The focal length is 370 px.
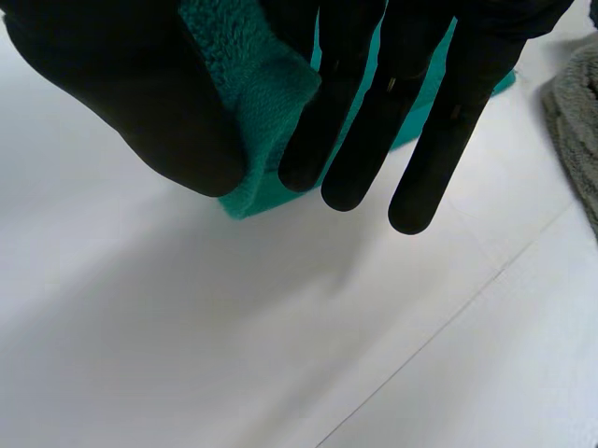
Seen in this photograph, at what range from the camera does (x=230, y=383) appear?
18.0cm

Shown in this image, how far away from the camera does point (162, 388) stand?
171mm

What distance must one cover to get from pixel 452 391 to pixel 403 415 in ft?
0.12

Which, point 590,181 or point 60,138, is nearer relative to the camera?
point 60,138

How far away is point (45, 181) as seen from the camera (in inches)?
7.07

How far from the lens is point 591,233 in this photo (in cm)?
29.1

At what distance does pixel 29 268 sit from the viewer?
16.8cm

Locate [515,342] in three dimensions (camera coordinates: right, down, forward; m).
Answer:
(0.144, 0.080, 0.240)

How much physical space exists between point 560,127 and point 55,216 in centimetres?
36.2

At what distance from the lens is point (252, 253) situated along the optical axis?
202 millimetres

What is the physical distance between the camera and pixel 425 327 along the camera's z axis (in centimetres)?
22.2

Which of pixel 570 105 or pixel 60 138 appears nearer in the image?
pixel 60 138

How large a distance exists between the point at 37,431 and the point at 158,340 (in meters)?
0.06

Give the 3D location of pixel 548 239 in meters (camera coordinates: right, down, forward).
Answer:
(0.190, 0.014, 0.274)

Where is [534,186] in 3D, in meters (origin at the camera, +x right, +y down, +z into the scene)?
(0.187, -0.027, 0.286)

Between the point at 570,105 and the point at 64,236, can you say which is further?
the point at 570,105

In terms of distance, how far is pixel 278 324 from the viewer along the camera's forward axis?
0.20 metres

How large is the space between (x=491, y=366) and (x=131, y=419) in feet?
0.68

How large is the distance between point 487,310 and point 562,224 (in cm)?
10.8

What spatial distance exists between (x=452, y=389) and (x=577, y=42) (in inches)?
14.90

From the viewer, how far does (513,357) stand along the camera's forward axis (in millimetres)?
236
